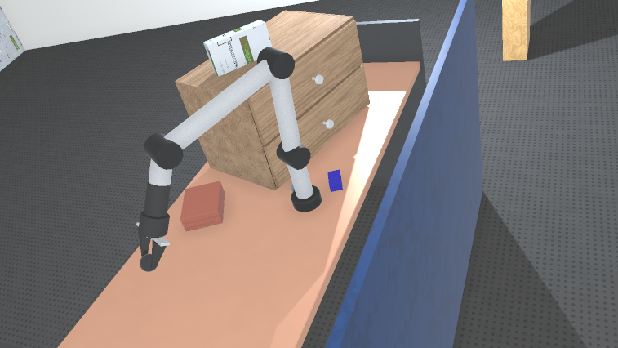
The box at 237,47 lies at roughly 1.5 metres from the camera.
The estimated depth of the block at 335,180 from the camera is 1.5 metres.
Relative to point 163,156, point 102,246 is further back by 1.4 metres.
Point 271,184 has a depth from the camera of 1.5 metres.
Seen from the camera, point 288,83 lies at a depth of 1.2 metres.
From the viewpoint of this photo, point 370,69 is 2.0 metres away.
For point 335,118 versus point 159,224, closer to the camera is point 159,224.
